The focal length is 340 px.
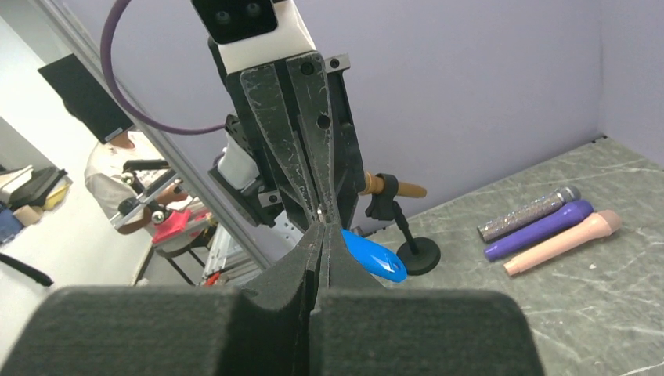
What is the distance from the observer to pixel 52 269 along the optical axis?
228.3 cm

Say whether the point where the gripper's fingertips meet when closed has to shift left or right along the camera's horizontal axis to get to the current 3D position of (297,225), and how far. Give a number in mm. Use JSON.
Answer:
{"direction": "left", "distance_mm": 20}

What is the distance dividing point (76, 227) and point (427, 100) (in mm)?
2871

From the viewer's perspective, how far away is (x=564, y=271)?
0.656 meters

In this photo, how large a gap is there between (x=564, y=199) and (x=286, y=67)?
0.756 meters

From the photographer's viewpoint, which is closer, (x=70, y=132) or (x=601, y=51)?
(x=601, y=51)

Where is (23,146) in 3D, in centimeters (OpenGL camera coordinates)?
(-236.9, 29.7, -252.7)

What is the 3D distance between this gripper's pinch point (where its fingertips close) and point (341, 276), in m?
0.064

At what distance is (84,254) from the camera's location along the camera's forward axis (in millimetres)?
2539

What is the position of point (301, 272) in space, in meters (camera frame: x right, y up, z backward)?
(-0.009, -0.022, -0.089)

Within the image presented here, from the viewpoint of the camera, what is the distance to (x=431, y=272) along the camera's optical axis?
78.4cm

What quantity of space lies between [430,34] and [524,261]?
1.704 feet

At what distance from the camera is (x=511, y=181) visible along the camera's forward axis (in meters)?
0.900

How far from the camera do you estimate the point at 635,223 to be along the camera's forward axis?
0.669m

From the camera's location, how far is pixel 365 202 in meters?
0.978

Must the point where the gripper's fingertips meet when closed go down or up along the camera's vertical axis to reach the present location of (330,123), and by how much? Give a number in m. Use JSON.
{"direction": "up", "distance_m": 0.055}

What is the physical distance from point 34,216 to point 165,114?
2.352m

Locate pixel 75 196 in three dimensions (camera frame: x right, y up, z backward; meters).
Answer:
(-2.098, -0.078, -2.685)

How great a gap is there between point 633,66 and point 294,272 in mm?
955

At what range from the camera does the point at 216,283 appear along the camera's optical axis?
43.54 inches

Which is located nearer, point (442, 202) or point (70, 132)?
point (442, 202)

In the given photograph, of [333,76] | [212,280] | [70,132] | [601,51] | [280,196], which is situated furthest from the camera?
[70,132]

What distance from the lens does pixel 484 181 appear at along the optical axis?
960mm

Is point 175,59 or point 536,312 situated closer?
point 536,312

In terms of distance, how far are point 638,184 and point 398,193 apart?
52.5 centimetres

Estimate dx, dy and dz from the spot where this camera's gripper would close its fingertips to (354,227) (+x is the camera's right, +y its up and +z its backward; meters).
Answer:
(0.054, -0.105, -0.873)

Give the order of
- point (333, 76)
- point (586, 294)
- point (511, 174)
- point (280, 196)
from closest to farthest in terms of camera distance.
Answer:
1. point (333, 76)
2. point (280, 196)
3. point (586, 294)
4. point (511, 174)
